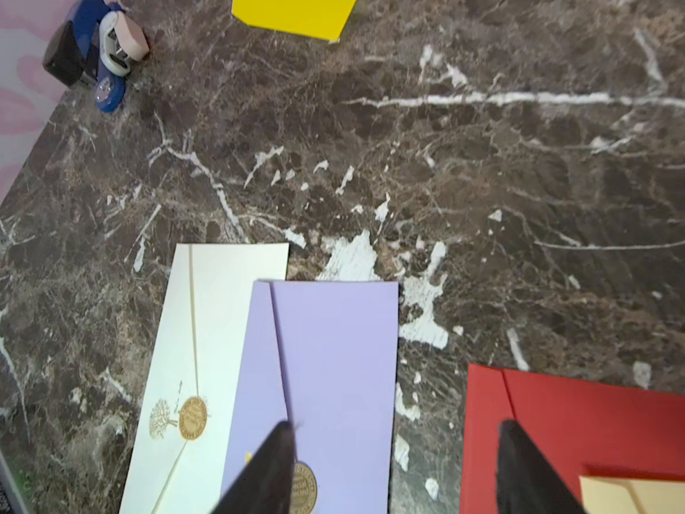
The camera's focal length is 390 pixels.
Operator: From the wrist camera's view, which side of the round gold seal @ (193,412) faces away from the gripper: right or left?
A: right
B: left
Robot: B: left
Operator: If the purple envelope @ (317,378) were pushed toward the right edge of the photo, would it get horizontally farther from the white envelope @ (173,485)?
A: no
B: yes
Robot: B: yes
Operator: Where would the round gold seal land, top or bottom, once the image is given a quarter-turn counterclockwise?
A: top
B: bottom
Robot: B: bottom
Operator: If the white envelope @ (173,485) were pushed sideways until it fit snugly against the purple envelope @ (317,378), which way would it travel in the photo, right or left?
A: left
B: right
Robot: B: right
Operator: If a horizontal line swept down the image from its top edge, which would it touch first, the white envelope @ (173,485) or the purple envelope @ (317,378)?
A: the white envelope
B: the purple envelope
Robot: B: the purple envelope
